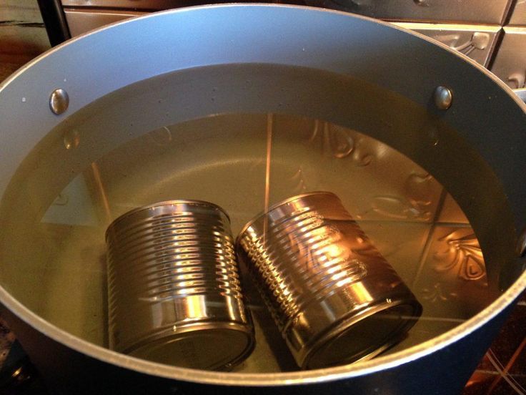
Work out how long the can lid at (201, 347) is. At its longest, the can lid at (201, 347) measures roughly 0.068 m.
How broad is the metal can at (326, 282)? To fit around the metal can at (326, 282), the fingers should spread 0.068 m.
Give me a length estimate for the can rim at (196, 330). The longest side of the can rim at (196, 330) is approximately 0.072 m.
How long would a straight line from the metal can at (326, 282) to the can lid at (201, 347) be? Straight-line distance, the metal can at (326, 282) to the can lid at (201, 347): 0.076 m.
